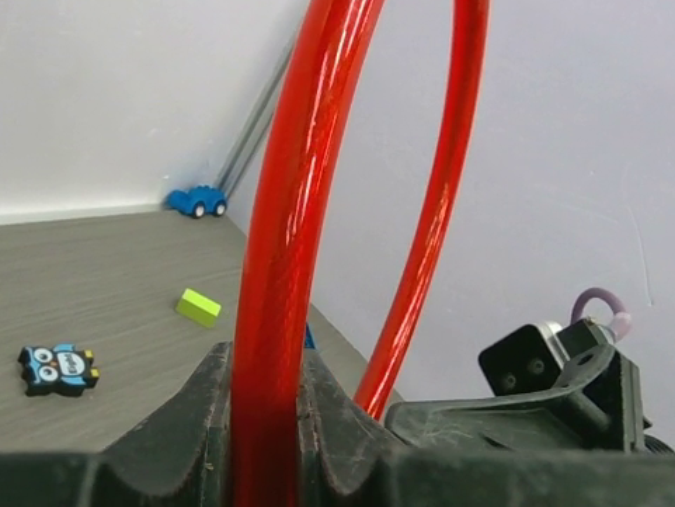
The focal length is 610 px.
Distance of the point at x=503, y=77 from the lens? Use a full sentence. Measured from the camera, the point at x=503, y=77 is 0.791 meters away.
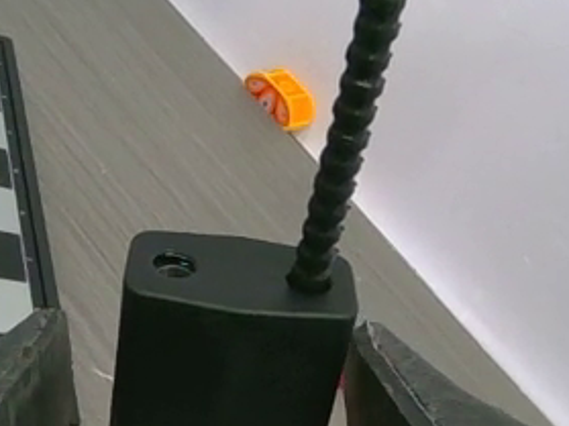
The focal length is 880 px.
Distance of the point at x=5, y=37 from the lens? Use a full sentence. Measured from the camera, the point at x=5, y=37 is 0.606 meters away.
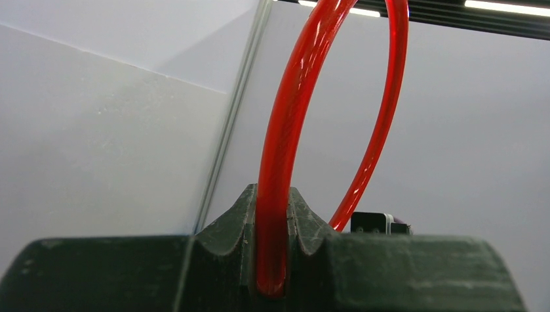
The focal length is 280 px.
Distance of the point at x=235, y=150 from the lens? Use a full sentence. Measured from the camera, the point at x=235, y=150 is 1.026 meters away.
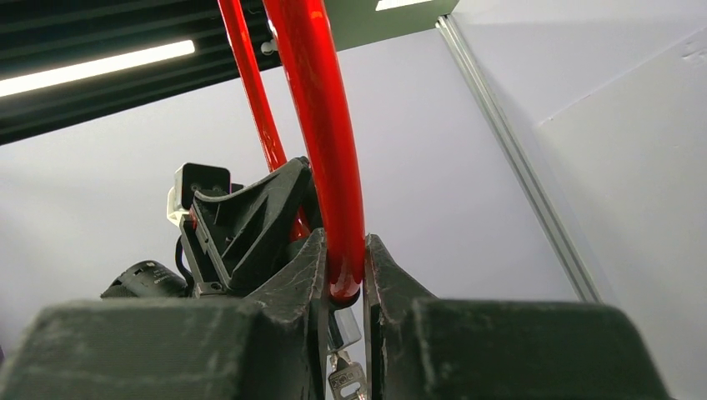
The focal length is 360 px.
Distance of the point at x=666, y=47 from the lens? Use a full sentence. Measured from the camera, the point at x=666, y=47 is 0.516 meters away.
